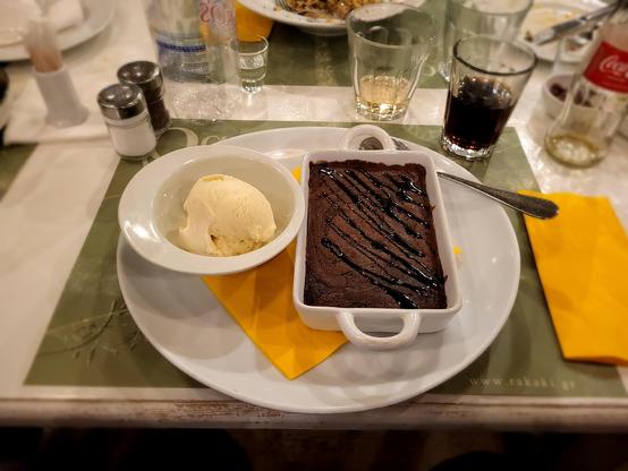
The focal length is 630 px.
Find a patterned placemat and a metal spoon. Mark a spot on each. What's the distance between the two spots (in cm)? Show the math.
Patterned placemat: at (130, 357), depth ~ 46.2 cm
Metal spoon: at (489, 191), depth ~ 54.9 cm
Difference across the image ~ 31.3 cm
Depth difference = 54.9 - 46.2 = 8.7 cm
Total distance = sqrt(difference across the image**2 + depth difference**2) = sqrt(31.3**2 + 8.7**2) = 32.5 cm
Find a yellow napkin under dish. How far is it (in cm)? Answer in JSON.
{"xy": [276, 314], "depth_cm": 47.6}
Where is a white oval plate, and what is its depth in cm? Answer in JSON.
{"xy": [353, 366], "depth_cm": 44.4}
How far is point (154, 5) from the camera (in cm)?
64.0
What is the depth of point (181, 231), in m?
0.497
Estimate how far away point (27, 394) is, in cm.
44.6
